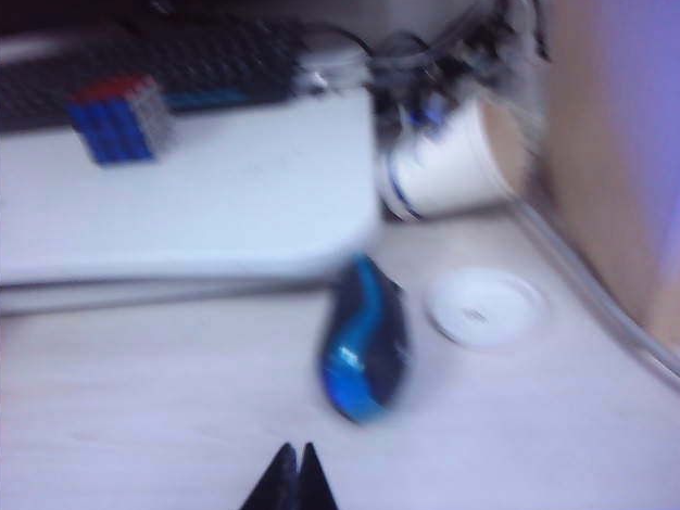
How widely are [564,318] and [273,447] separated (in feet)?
0.630

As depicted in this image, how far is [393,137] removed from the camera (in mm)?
527

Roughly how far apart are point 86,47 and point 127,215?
36.0cm

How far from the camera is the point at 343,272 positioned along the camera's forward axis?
0.305 metres

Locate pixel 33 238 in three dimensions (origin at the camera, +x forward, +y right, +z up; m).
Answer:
(0.370, -0.227, 0.012)

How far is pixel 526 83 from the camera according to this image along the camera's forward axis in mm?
474

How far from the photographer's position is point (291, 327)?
1.102 ft

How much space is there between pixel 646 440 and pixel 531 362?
0.217 ft

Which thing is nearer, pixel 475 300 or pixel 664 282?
pixel 664 282

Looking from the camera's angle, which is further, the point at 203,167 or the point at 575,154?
the point at 203,167

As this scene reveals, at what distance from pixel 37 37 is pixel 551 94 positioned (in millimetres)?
615

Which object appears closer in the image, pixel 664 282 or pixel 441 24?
pixel 664 282

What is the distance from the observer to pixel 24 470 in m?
0.276

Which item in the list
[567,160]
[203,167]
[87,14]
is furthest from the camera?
[87,14]

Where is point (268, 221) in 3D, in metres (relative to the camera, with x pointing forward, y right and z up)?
(0.341, -0.049, 0.023)

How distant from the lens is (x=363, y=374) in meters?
0.245

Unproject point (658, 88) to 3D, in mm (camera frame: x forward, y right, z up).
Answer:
(238, 155, 81)

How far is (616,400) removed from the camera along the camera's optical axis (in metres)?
0.258

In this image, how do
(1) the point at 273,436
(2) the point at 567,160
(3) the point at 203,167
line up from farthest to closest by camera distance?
(3) the point at 203,167 > (2) the point at 567,160 > (1) the point at 273,436

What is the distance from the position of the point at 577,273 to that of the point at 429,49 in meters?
0.397

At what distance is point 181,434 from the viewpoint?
0.920ft

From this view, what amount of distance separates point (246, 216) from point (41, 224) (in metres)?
0.168

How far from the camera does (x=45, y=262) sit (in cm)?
34.4
